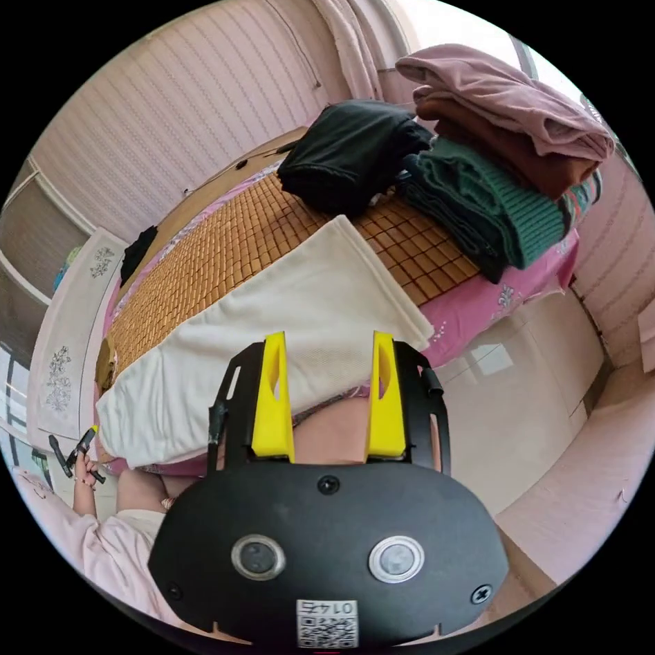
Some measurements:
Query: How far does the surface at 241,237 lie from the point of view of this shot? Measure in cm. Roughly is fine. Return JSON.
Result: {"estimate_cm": 49}
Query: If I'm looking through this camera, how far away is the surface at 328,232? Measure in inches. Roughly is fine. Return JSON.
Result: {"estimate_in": 12}
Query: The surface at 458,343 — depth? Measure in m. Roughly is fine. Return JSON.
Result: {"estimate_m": 0.26}
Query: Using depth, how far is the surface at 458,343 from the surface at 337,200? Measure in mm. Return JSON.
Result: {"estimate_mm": 343}
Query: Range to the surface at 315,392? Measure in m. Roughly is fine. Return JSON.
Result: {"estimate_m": 0.25}
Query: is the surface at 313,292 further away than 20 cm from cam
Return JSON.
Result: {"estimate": true}
